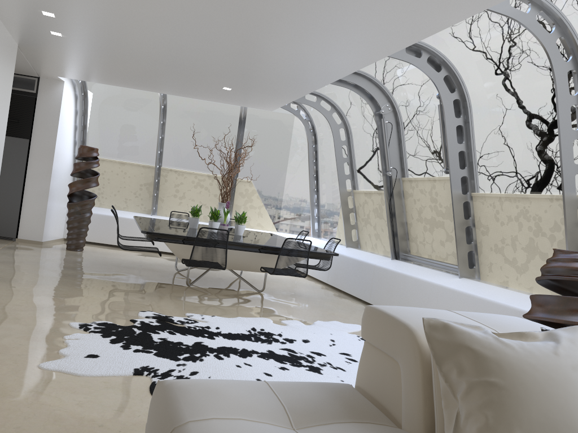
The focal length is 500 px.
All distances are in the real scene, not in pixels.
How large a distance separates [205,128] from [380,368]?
27.7ft

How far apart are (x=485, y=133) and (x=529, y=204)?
3.21 ft

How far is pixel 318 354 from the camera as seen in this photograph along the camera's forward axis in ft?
14.3

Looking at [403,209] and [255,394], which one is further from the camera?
[403,209]

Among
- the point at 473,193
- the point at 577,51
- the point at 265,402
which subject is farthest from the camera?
the point at 473,193

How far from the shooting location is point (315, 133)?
10005 millimetres

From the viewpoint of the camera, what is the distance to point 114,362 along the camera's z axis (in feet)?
11.4

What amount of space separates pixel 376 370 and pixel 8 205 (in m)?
8.44

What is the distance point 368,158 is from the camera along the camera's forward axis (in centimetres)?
817

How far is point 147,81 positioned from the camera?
25.6 feet

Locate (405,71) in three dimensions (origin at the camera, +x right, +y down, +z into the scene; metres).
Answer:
(1.47, -1.82, 6.31)

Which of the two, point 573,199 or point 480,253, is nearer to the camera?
point 573,199

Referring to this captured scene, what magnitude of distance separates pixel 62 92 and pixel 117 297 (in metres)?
4.95

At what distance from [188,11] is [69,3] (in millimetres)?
1228

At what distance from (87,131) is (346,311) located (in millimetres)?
6464

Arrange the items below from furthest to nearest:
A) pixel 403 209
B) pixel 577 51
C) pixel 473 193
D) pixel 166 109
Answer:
1. pixel 166 109
2. pixel 403 209
3. pixel 473 193
4. pixel 577 51

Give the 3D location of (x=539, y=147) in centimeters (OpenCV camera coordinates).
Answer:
(245, -67, 490)

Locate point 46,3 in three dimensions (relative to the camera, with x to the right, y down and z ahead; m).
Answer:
(-2.39, -2.10, 4.93)

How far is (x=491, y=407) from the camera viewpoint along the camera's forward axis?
1.55m

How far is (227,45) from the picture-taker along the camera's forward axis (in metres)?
5.43

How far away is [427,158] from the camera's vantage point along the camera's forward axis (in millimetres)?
6665

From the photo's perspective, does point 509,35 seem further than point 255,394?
Yes

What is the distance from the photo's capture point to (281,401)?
6.47 feet
